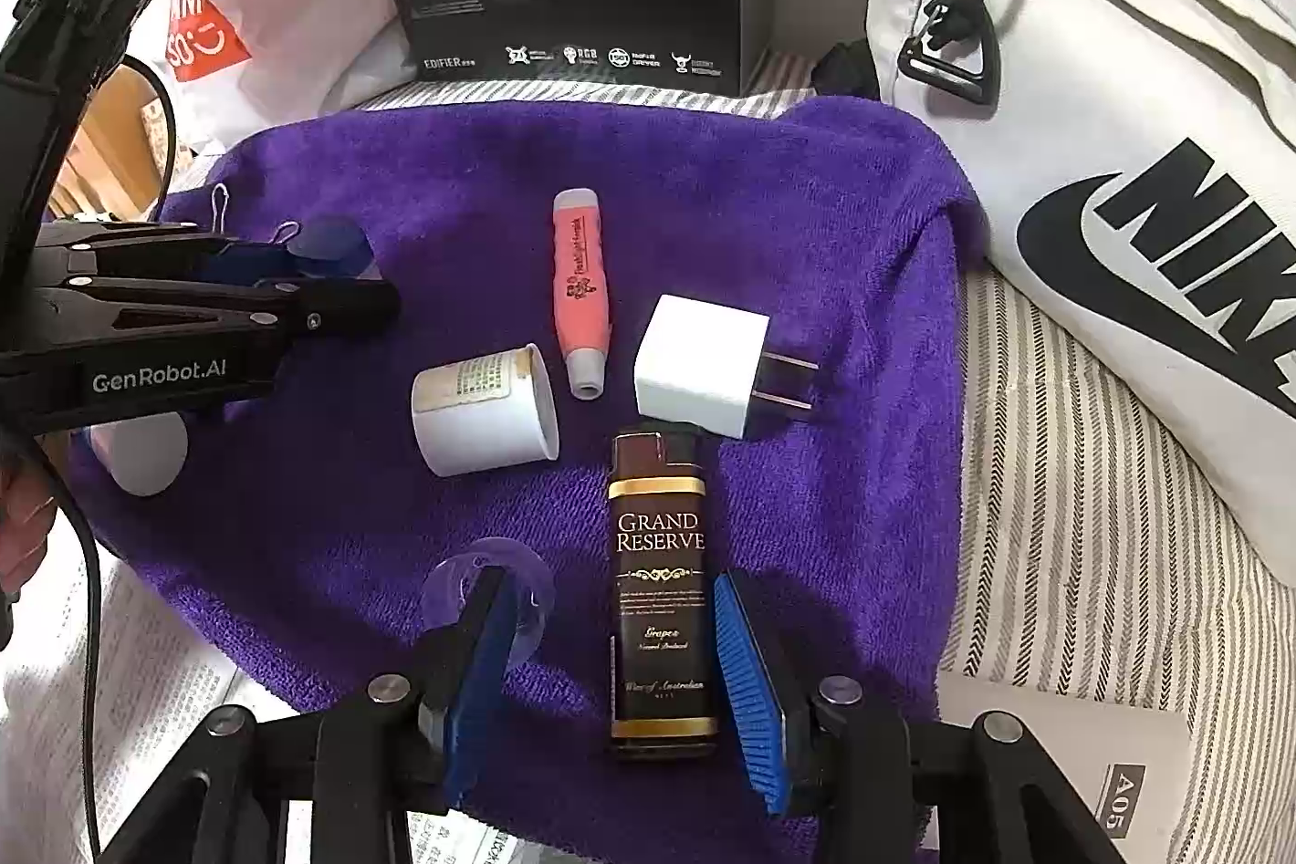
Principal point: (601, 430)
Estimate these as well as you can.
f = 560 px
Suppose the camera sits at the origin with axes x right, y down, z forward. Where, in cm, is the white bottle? (-3.1, -0.6, 12.8)
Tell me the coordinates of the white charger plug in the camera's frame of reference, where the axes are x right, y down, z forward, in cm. (2.0, -1.7, 12.9)
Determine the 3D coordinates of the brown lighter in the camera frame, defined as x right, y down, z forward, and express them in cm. (1.0, 3.4, 11.9)
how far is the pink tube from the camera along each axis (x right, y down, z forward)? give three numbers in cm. (-1.0, -4.6, 16.3)
